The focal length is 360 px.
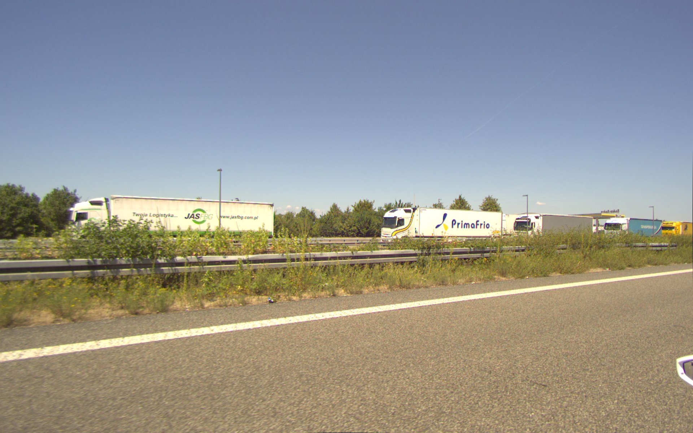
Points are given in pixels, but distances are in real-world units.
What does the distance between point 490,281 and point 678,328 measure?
393 cm

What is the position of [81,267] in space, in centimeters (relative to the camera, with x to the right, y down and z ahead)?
(-458, 80, 608)

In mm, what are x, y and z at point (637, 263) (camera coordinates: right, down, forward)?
(11257, 1665, 13856)

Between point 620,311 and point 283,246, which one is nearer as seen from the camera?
point 620,311

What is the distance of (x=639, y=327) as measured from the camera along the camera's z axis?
519 cm

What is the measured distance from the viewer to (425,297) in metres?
6.79

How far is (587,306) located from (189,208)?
31.9 meters

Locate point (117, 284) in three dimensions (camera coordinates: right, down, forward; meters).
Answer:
(-4.04, 1.09, 6.20)

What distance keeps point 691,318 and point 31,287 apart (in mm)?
10414

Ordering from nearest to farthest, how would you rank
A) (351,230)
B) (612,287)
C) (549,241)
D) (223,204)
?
(612,287) < (549,241) < (223,204) < (351,230)

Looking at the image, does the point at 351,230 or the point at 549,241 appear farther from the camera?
the point at 351,230

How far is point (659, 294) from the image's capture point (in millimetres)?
7641

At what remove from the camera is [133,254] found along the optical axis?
21.4 feet

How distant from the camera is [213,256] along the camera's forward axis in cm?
711

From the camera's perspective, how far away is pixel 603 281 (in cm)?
926

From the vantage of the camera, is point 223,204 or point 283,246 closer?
point 283,246

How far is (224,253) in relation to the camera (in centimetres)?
727

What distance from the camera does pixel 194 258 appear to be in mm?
6846

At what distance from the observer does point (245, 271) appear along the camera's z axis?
268 inches

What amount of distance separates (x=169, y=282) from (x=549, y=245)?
1207 cm

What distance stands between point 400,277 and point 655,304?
4.81m

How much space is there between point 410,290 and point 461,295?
3.37 feet

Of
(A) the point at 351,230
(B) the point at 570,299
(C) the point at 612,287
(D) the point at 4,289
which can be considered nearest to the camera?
(D) the point at 4,289
